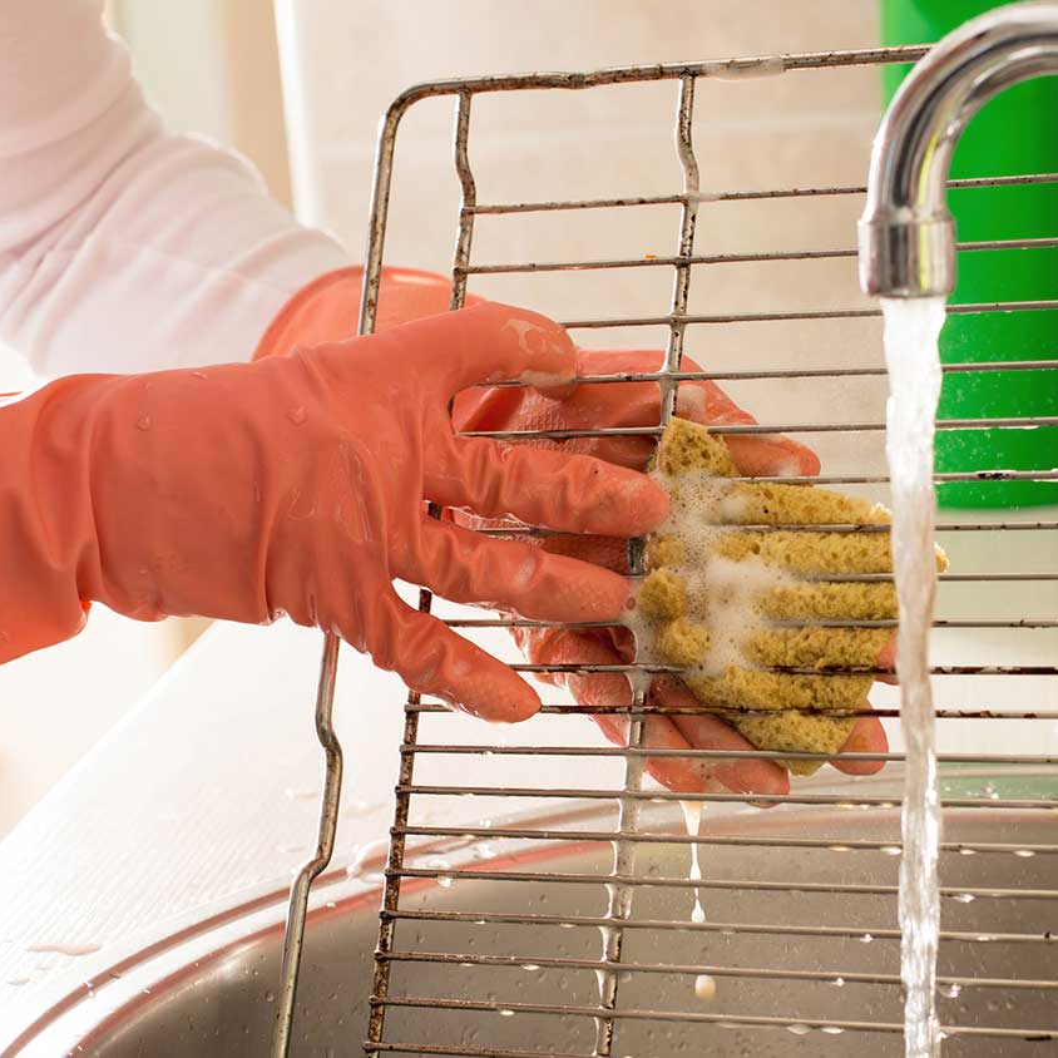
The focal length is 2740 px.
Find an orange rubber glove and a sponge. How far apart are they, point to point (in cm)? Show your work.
Orange rubber glove: at (628, 454), depth ≈ 93.0 cm
Sponge: at (764, 596), depth ≈ 88.5 cm
Difference across the image ≈ 6.7 cm
Depth difference = 93.0 - 88.5 = 4.5 cm
Distance = √(difference across the image² + depth difference²) = √(6.7² + 4.5²) = 8.1 cm
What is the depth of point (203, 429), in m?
0.906
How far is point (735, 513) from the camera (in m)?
0.896
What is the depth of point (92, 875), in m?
1.009
